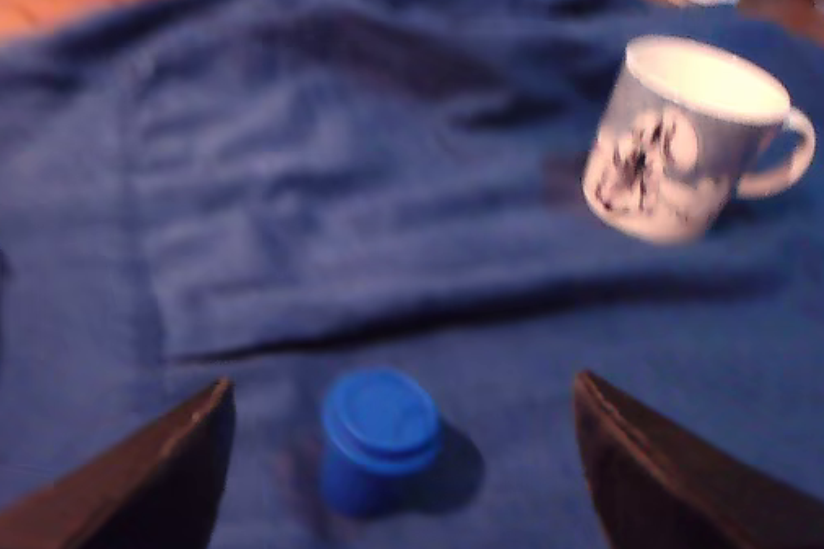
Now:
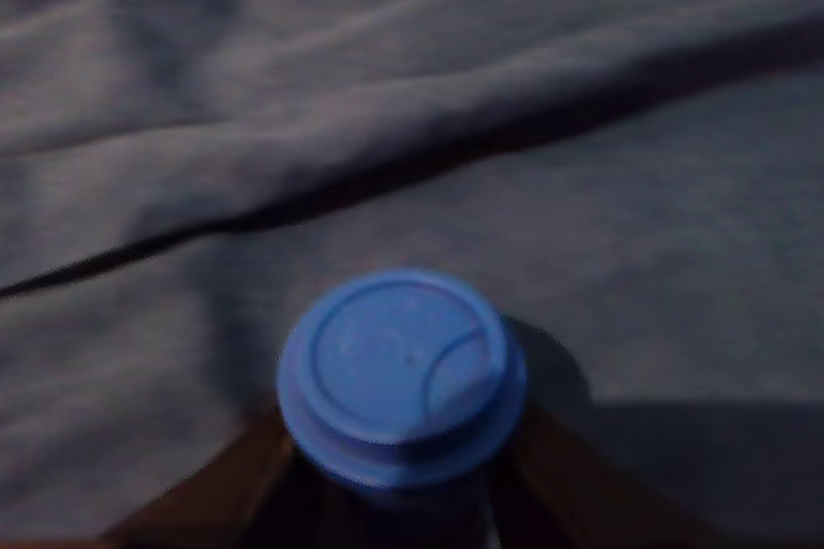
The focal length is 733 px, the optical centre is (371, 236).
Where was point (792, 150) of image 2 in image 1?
[641, 348]
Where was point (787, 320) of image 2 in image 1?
hidden
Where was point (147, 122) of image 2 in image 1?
[267, 284]
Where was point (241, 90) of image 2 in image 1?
[319, 273]
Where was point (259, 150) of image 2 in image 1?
[329, 305]
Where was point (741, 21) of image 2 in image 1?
[615, 270]
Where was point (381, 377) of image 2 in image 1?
[386, 400]
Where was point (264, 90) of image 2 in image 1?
[332, 274]
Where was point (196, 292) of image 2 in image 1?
[287, 375]
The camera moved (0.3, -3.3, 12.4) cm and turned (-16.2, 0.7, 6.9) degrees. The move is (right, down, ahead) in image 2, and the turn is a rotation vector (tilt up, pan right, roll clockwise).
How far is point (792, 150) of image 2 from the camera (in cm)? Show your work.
Match in image 1: (641, 348)
Lens distortion: small
Without the rotation = (641, 348) rotated by (16.2, -0.7, -6.9) degrees = (631, 107)
Disparity in x = 631 - 792 = -161 px
Pixels from centre = 631 - 371 = 260 px
Depth = (focal length * move right - pixels from centre * move ahead) / disparity = (733 * 0.3 - 260 * 12.4) / (-161) = (219.9 - 3224) / (-161) = -3004.1 / (-161) = 18.7 cm
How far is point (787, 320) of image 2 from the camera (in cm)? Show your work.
Match in image 1: hidden, so can't triangulate
Estimated depth ≈ 15.9 cm
